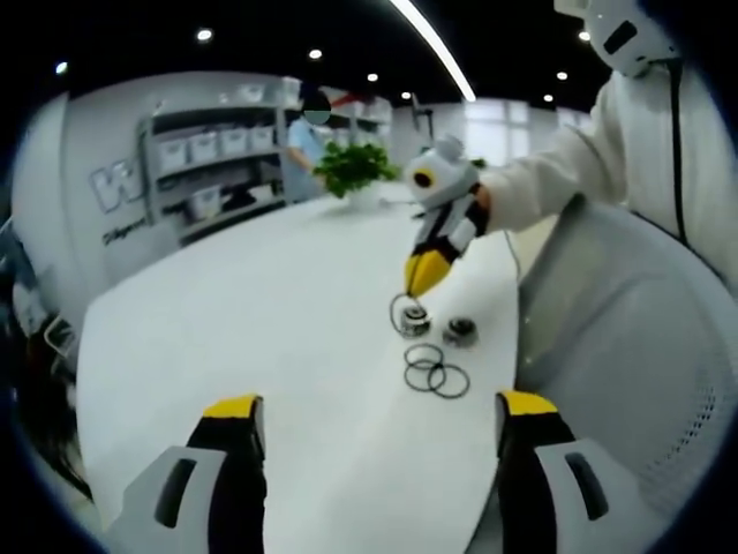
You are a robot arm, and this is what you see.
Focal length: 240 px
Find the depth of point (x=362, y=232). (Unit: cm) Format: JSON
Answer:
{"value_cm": 71}
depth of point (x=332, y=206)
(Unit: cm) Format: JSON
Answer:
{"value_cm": 117}
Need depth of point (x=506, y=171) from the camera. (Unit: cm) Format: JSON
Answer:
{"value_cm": 28}
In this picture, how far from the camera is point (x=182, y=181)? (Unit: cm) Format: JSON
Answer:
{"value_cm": 181}
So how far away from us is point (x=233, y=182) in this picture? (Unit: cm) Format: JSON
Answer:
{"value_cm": 236}
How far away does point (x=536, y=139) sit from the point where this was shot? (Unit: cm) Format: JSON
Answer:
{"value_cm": 341}
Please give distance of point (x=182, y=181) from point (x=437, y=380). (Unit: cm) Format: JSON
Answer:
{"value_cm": 285}
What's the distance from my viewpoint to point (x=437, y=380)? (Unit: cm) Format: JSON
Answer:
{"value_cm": 23}
